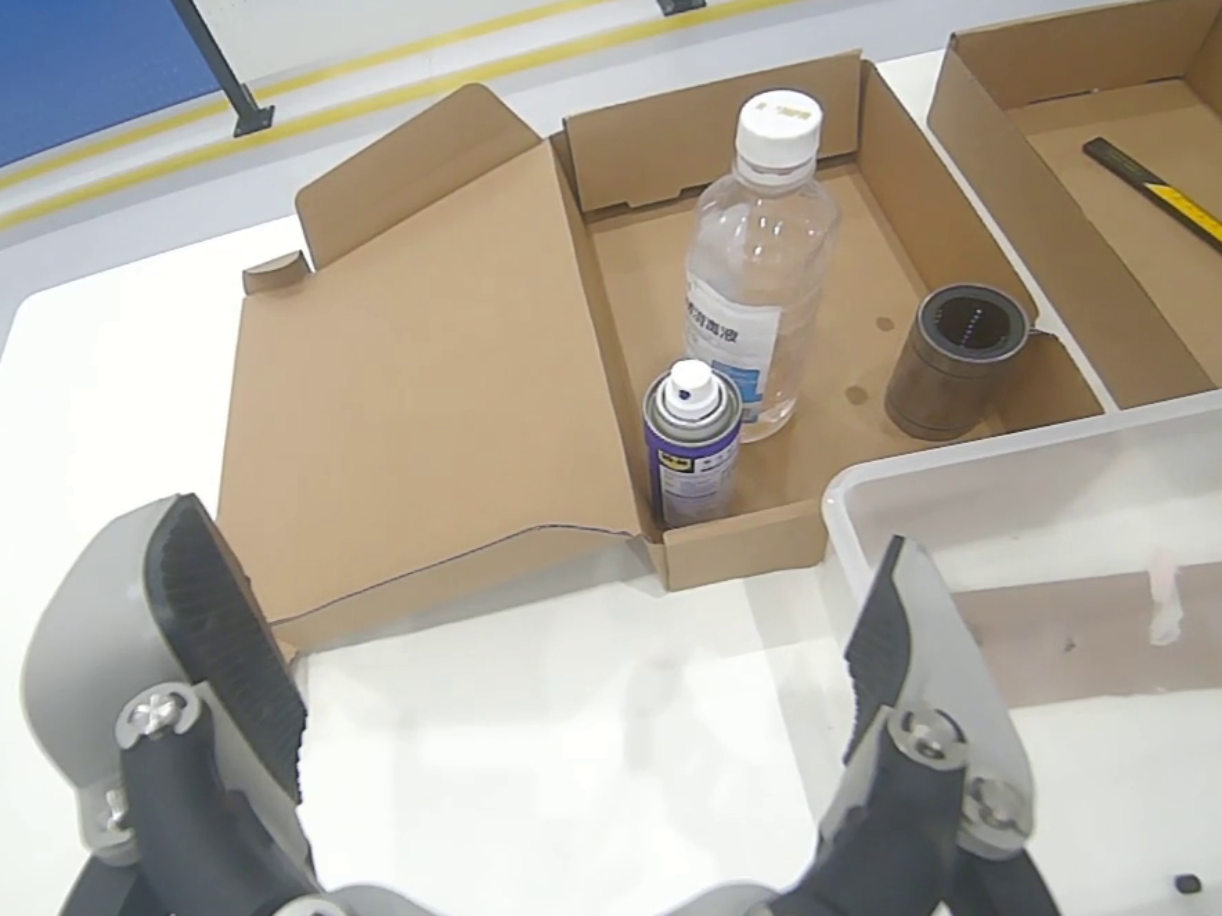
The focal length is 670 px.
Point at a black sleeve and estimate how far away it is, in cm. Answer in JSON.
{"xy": [955, 360], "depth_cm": 31.1}
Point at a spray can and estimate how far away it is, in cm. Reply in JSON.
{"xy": [694, 444], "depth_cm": 29.1}
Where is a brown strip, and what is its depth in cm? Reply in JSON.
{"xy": [1172, 633], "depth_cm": 30.0}
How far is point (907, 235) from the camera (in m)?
0.423
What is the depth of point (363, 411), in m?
0.416
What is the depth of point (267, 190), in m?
2.068
